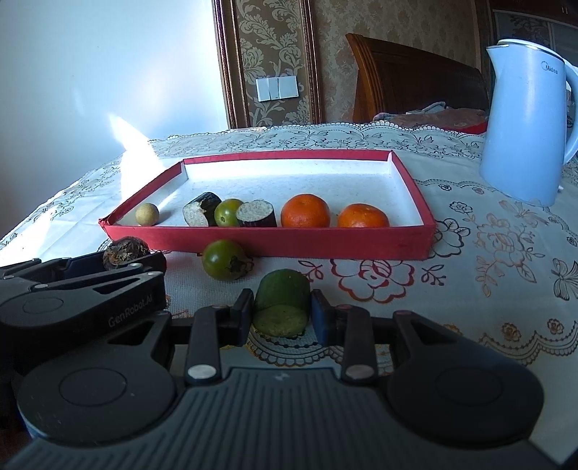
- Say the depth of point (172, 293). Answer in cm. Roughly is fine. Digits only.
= 20
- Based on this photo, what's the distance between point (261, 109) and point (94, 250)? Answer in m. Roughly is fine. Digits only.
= 0.85
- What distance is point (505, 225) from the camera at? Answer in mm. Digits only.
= 222
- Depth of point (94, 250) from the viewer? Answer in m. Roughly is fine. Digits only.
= 0.26
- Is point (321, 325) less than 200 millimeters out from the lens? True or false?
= True
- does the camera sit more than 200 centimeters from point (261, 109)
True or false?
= False
